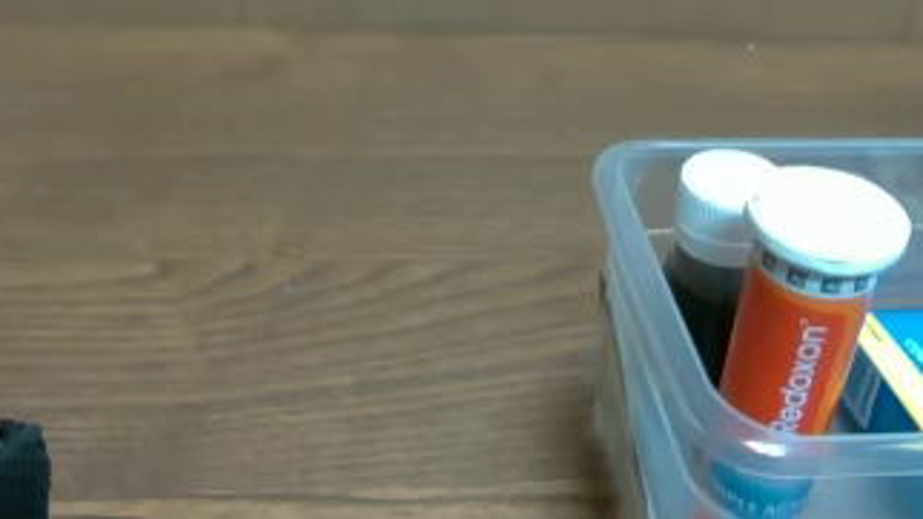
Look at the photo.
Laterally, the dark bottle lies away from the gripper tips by 6.3 centimetres to the right.
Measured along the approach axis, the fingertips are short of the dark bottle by 15.4 centimetres.
